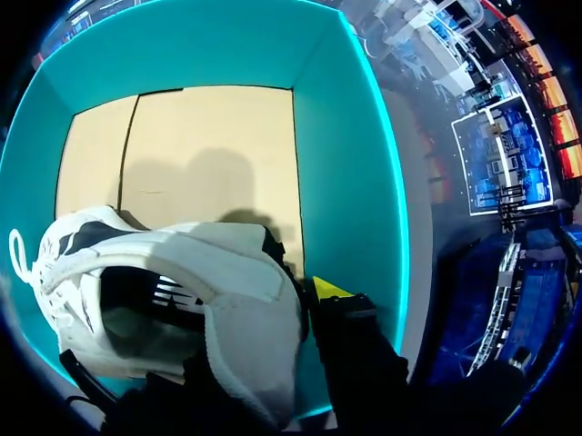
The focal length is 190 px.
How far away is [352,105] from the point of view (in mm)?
113

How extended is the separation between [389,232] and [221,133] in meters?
0.191

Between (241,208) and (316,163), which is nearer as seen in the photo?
(316,163)

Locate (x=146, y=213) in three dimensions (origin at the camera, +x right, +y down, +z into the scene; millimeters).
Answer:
(-155, 5, 158)

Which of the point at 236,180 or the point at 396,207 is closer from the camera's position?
the point at 396,207

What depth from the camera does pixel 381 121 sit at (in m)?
0.092

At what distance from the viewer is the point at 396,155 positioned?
0.297 ft

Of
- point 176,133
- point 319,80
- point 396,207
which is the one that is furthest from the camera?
point 176,133

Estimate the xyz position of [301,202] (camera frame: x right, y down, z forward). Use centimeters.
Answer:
(0.7, -0.8, 21.0)

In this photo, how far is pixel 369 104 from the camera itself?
0.098 metres

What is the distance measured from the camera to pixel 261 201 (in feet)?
0.658

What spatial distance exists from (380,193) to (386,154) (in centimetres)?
2.1

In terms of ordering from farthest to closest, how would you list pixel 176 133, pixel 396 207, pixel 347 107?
1. pixel 176 133
2. pixel 347 107
3. pixel 396 207

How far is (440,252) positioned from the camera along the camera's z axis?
1.068 ft

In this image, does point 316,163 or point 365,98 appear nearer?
point 365,98

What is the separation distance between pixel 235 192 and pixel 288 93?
0.150 meters

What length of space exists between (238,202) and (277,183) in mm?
47

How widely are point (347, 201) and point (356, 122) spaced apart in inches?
2.12

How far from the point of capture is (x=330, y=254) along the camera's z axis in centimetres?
15.3

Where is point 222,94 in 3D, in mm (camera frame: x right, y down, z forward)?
(-89, -142, 194)

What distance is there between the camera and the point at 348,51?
0.343ft

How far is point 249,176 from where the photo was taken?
0.199m

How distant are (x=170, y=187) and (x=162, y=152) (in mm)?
43
